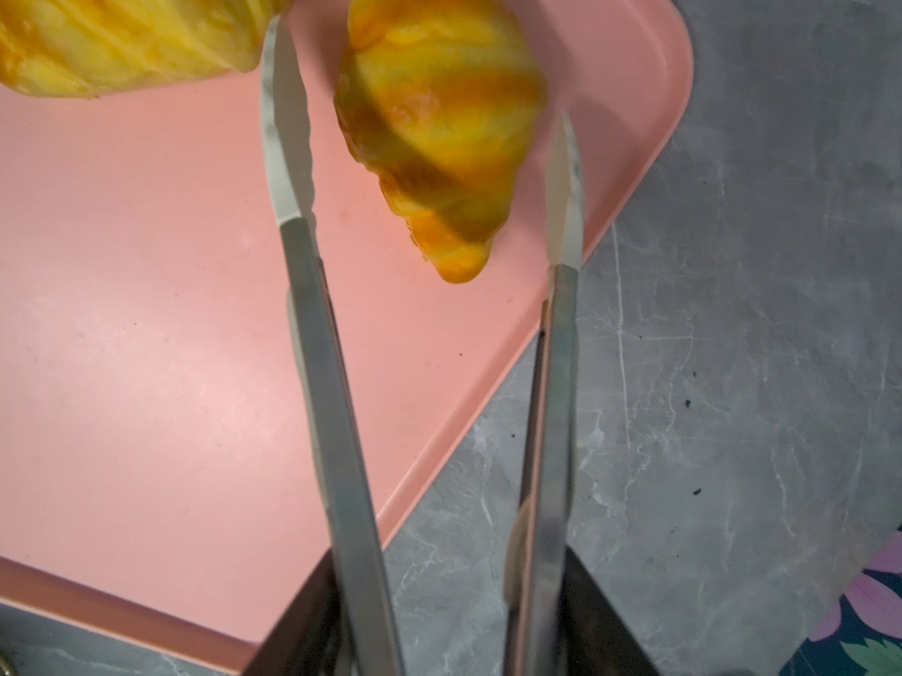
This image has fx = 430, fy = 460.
How much should the hand move up or down, in its own frame, to line up with the ridged croissant @ (440, 82)?
a) down 0.09 m
b) up 0.09 m
b
distance camera the glossy croissant @ (98, 24)
a) 0.26 m
b) 0.07 m
c) 0.52 m
d) 0.13 m
d
If we only count the gripper's forward direction, how far is the pink tray @ (60, 452) from the fingertips?
a) 0.18 m
b) 0.09 m
b
How far above or below the gripper's pointing line does the glossy croissant @ (98, 24) sit in the in-hand camera?
a) up 0.11 m
b) down 0.11 m
a
Along the approach direction, how far is the ridged croissant @ (440, 82) past the fingertips?
a) 0.44 m
b) 0.10 m
c) 0.21 m
b
Should the TCP slide left or right to align with the glossy croissant @ (98, 24)?
a) right
b) left
b
Can you confirm the pink tray @ (60, 452) lies to the right of the end effector?
a) No
b) Yes
a
